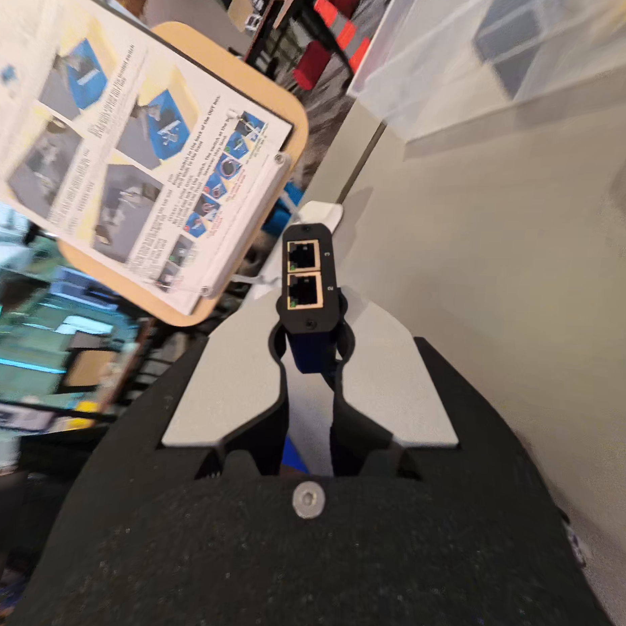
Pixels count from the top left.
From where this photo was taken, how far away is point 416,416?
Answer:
6.8cm
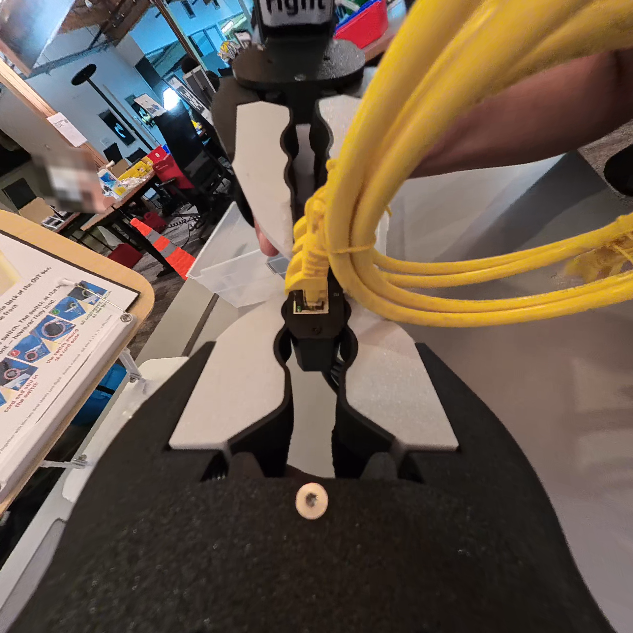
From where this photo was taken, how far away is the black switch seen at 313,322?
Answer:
9.8cm
